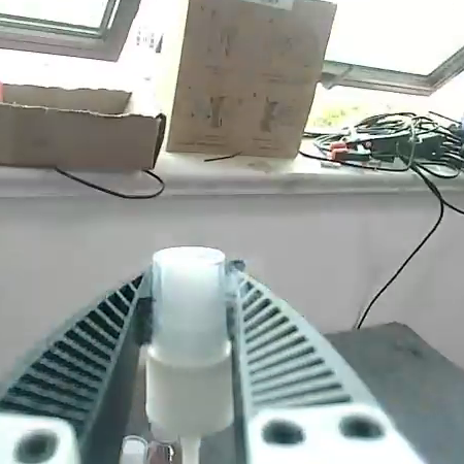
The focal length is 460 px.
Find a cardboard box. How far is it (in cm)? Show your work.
Location: (244, 51)
Opposite edges: (162, 55), (314, 91)
Size in the image = √((314 − 162)² + (91 − 55)²) = 156 px
Physical size ≈ 18.3 cm
Depth = focal length × physical size / size in the image = 460 × 18.3 / 156 = 54.0 cm
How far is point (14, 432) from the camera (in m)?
0.074
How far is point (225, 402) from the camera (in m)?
0.123
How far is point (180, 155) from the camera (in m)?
0.516
